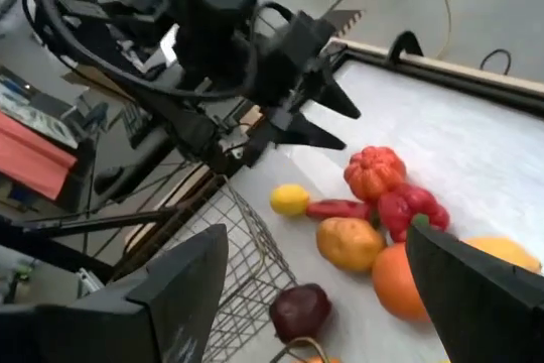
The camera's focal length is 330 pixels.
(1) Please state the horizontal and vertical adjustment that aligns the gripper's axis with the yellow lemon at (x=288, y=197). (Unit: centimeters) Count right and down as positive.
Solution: -0.8, 14.9
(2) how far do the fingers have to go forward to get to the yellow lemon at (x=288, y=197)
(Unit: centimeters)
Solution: 38.9
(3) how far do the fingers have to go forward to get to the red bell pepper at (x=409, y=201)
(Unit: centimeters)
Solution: 24.1
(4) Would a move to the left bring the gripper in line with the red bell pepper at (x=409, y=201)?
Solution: No
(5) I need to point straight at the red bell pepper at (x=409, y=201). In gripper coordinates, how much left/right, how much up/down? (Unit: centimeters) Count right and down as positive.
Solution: 12.7, 9.1
